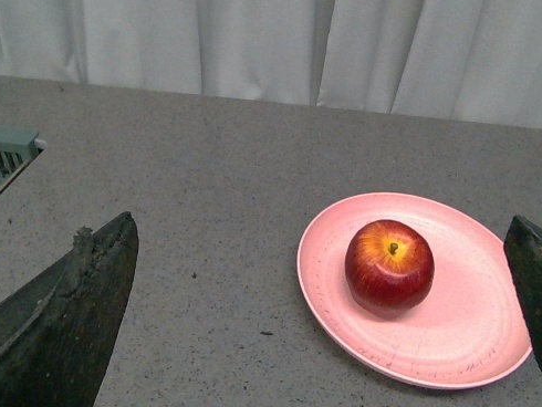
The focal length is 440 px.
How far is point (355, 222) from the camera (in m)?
0.497
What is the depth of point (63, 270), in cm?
7.7
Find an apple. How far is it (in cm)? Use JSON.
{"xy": [389, 262], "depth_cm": 37.8}
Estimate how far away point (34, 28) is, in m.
0.739
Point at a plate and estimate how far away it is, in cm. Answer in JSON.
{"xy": [462, 340], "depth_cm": 39.1}
